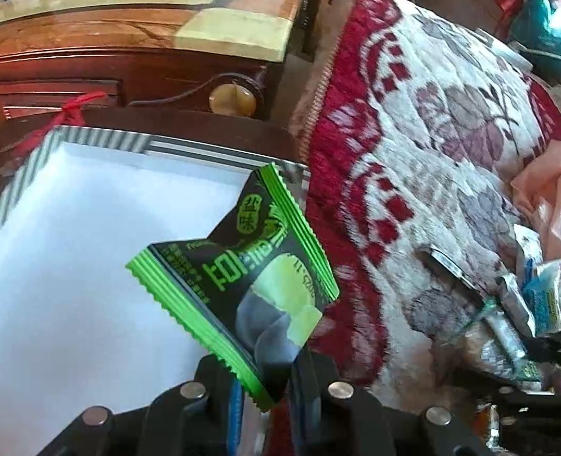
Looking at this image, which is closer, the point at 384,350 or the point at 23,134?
the point at 384,350

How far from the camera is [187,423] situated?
0.210 ft

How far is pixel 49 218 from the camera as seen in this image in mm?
204

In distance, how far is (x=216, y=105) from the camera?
1.681 ft

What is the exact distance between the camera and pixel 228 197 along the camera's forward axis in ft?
0.81

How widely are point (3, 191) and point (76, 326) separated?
12.1 centimetres

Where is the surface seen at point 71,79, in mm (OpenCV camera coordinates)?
(-401, -299, 478)

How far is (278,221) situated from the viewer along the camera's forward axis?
0.328 feet

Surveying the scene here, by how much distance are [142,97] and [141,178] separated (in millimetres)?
384

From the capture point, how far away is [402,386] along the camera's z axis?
196mm

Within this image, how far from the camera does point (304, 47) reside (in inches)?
49.21

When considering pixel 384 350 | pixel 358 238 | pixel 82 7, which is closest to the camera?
pixel 384 350

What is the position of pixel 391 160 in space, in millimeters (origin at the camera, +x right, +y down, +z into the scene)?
(124, -77, 338)

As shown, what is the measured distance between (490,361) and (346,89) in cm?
36.5

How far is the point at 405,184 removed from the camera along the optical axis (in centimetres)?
32.1

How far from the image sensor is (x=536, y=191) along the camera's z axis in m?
0.38

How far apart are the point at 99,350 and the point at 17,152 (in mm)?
233

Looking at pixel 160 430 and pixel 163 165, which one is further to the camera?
pixel 163 165

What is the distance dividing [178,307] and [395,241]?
23.4 cm

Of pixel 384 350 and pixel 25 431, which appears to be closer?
pixel 25 431

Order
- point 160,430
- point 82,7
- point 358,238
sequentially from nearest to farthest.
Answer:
point 160,430, point 358,238, point 82,7

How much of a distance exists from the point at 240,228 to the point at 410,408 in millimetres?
188

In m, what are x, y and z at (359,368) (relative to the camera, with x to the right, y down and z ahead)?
(0.055, 0.096, 0.201)
